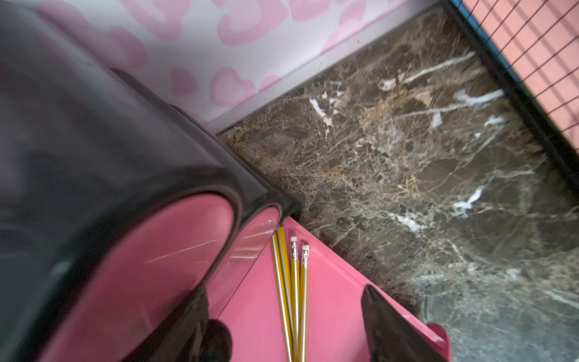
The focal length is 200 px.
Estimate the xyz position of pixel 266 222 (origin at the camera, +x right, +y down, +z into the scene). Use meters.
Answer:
(-0.015, 0.024, 0.127)

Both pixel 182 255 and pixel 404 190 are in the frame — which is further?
pixel 404 190

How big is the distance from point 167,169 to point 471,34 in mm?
274

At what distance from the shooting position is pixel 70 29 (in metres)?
0.152

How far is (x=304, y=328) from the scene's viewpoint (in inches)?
7.29

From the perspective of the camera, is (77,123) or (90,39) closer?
(77,123)

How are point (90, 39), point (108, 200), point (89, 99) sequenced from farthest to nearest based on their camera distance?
point (90, 39) > point (89, 99) > point (108, 200)

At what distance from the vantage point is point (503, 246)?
16.7cm

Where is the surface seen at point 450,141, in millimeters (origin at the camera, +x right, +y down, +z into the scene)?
(147, -34, 190)

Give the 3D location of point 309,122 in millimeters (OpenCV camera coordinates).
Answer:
(22, -63, 235)

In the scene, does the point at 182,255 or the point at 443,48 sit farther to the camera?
the point at 443,48

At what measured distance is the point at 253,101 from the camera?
0.865 ft

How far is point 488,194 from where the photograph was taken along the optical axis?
17.6cm

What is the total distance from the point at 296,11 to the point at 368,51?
87 mm

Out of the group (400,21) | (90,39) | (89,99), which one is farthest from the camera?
(400,21)

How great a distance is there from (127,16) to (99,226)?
0.194 m

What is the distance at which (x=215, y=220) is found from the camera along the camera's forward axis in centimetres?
7.8

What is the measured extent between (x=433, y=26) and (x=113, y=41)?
0.303 m

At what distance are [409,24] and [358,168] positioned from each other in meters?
0.154

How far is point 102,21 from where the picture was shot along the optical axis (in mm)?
155

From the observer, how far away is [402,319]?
0.075m

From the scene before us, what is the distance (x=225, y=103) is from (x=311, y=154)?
140 mm

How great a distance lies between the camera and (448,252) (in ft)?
0.580
